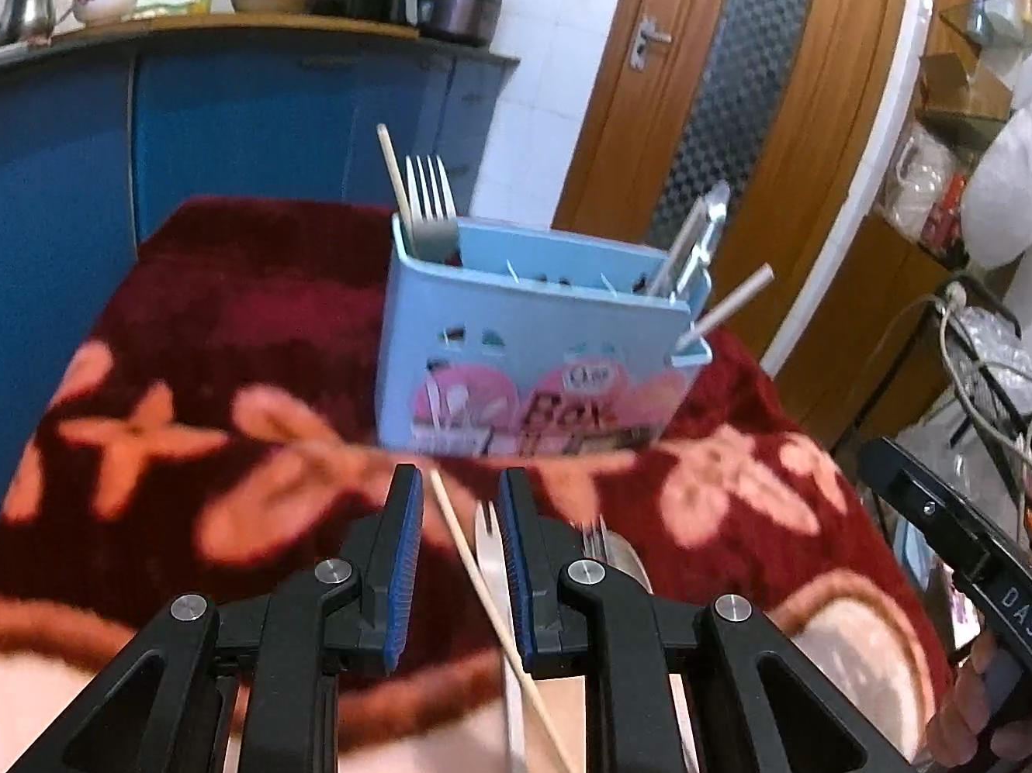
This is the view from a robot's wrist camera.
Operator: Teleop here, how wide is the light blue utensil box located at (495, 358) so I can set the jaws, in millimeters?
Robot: About 126 mm.
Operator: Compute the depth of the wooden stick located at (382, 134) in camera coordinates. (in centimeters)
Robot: About 20.9 cm.
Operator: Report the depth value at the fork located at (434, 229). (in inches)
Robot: About 9.3 in.
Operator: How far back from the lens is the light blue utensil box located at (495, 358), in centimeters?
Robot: About 22.2 cm.
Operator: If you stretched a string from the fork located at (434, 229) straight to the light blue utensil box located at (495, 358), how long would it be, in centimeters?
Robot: About 7.3 cm.
